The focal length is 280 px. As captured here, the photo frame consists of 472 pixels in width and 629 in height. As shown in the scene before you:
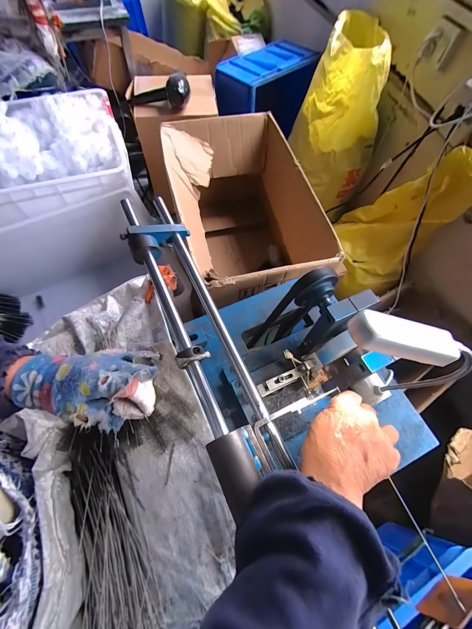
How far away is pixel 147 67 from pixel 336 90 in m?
0.850

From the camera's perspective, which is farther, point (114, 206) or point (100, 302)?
point (114, 206)

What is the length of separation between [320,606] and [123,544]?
0.253 m

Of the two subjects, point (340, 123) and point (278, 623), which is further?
point (340, 123)

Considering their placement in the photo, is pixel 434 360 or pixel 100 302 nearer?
pixel 434 360

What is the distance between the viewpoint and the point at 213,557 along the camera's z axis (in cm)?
32.0

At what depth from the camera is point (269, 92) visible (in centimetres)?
106.5

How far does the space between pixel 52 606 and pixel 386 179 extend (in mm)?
1298

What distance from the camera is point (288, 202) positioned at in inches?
29.66

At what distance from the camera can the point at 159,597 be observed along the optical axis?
308mm

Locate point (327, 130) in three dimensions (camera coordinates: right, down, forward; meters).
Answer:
(0.286, -0.576, 0.868)

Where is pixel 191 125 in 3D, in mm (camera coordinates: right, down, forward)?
(-123, -523, 768)

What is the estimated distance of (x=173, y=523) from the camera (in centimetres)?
33.9

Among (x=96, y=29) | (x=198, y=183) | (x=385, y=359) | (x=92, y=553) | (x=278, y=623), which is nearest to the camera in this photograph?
(x=278, y=623)

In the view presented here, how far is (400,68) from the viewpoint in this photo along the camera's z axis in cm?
88.6

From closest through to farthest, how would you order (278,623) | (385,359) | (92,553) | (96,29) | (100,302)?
(278,623), (385,359), (92,553), (100,302), (96,29)

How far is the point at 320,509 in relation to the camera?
0.204 meters

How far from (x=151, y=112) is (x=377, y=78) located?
751 millimetres

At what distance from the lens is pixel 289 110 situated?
1.213 meters

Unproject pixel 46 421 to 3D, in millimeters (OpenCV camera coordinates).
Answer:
(-261, 148, 383)

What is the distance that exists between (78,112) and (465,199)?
1116 millimetres

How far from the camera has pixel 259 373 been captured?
39.3 cm
